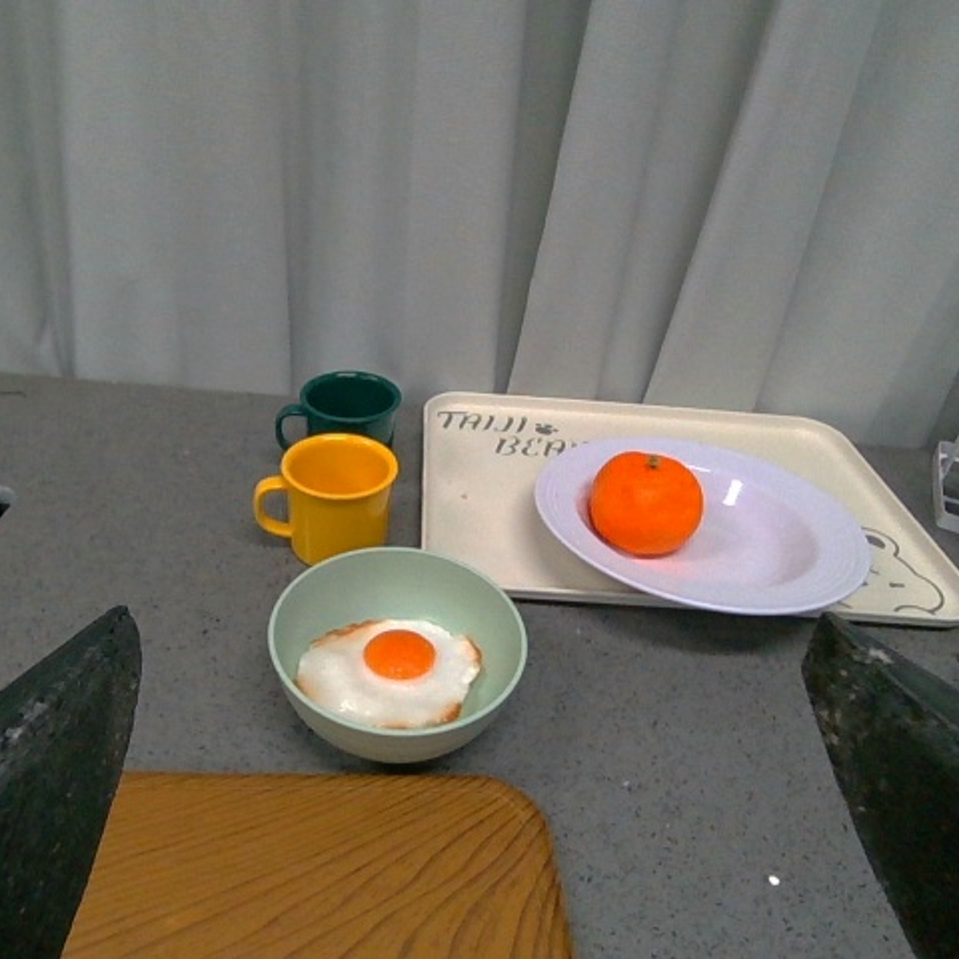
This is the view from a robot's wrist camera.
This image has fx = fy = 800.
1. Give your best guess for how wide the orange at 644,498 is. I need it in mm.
Looks like 74 millimetres.
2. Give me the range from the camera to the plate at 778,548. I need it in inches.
22.9 inches, roughly.
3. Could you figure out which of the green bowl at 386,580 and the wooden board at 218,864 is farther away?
That's the green bowl.
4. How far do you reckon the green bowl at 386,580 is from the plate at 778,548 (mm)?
The distance is about 308 millimetres.
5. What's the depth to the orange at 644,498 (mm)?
Around 530 millimetres.
